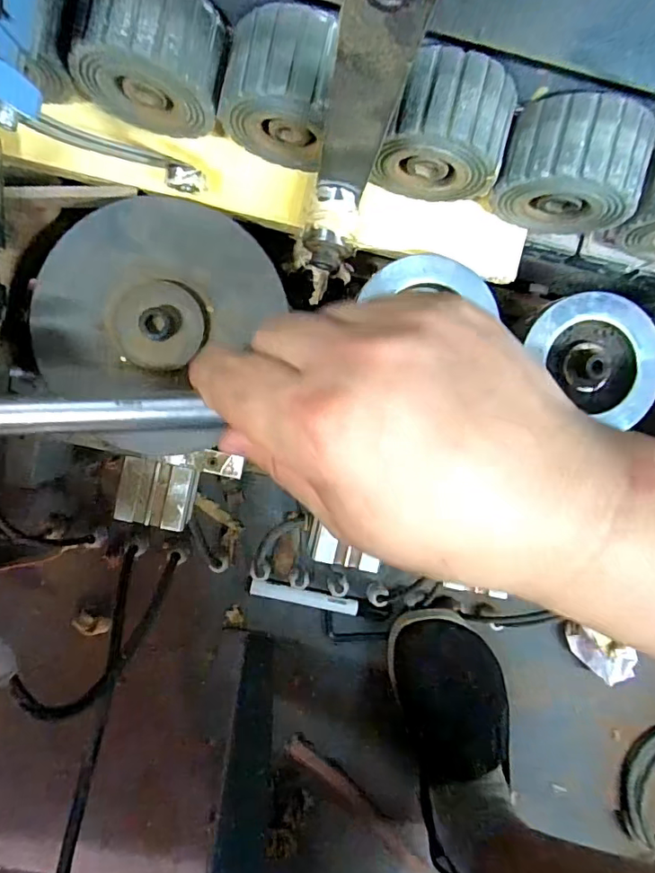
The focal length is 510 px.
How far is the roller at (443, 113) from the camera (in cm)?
21.4
